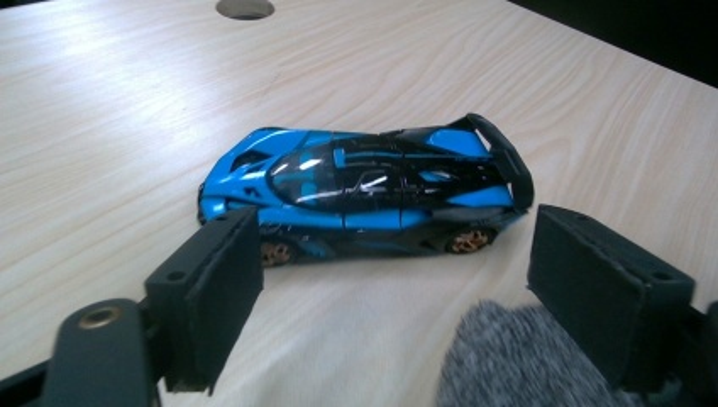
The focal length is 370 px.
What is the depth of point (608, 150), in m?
0.248
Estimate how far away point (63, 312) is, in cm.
13.8
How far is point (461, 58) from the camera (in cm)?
30.3
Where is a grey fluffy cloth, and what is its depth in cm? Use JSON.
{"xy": [517, 365], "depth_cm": 14.5}
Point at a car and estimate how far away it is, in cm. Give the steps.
Position in the image: (417, 190)
Opposite edges: (199, 201), (530, 179)
Apparent size = √((530 − 199)² + (201 − 179)²) = 332 px
True size ≈ 14.9 cm
Depth = focal length × true size ÷ apparent size = 370 × 14.9 ÷ 332 = 16.6 cm
